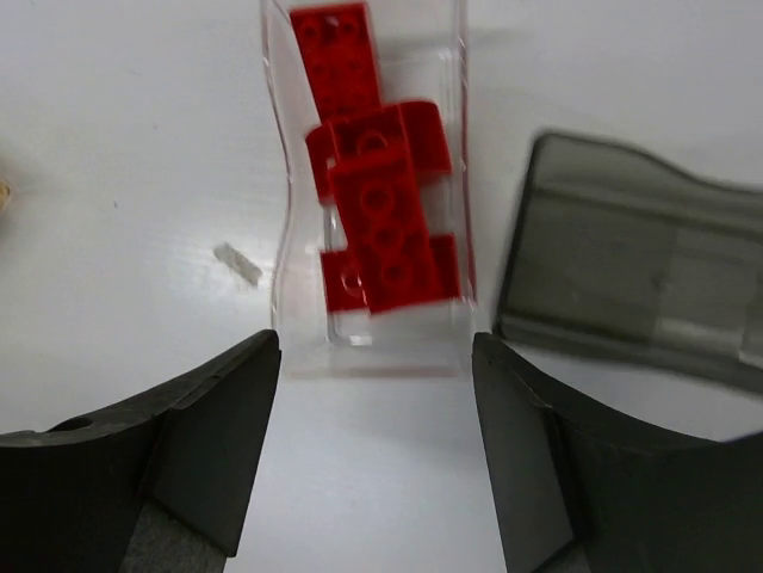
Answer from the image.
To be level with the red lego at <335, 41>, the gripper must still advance 12 centimeters.
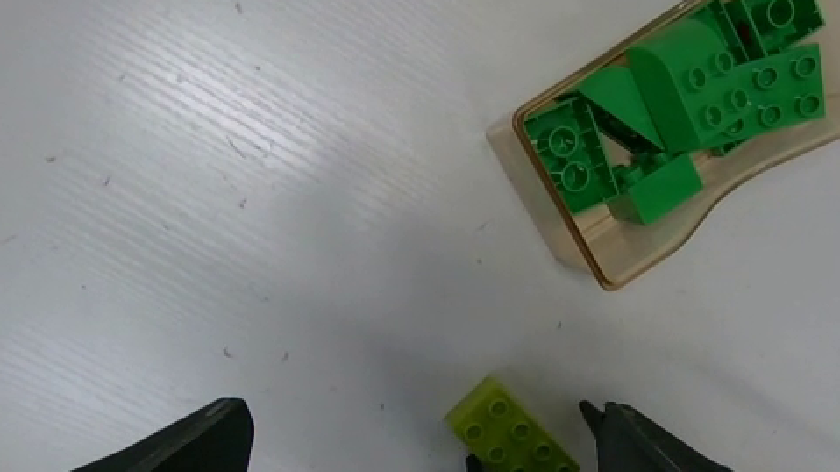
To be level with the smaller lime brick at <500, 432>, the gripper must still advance 9 centimeters.
